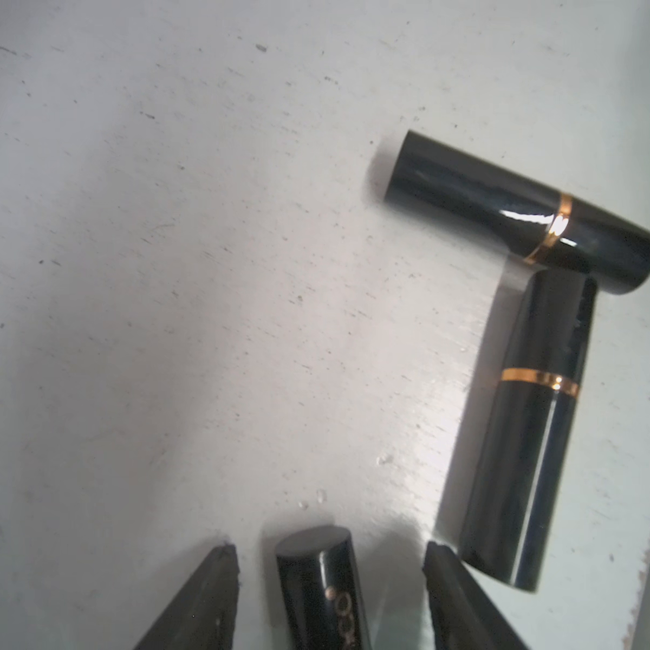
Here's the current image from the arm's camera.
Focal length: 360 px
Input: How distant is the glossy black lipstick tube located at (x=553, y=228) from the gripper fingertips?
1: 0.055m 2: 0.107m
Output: 2
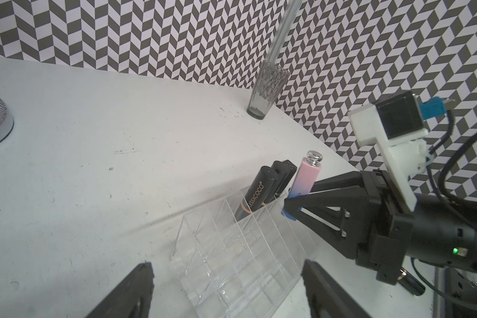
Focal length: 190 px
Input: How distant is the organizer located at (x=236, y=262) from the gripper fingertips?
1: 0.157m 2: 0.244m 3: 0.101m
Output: 1
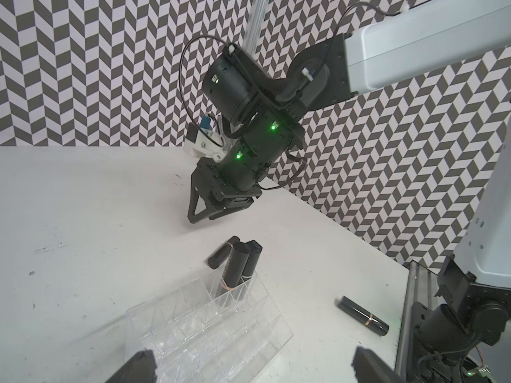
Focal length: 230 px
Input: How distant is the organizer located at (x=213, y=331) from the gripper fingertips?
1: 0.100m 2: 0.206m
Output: 2
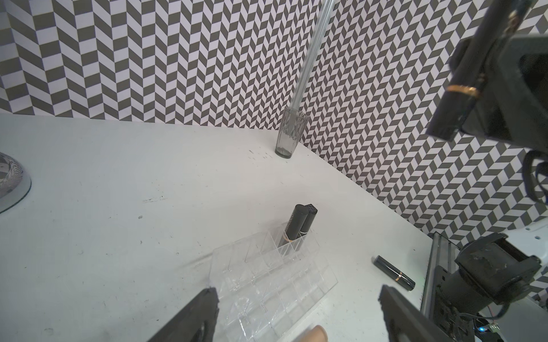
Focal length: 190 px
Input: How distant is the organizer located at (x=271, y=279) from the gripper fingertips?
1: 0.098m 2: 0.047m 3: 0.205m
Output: 3
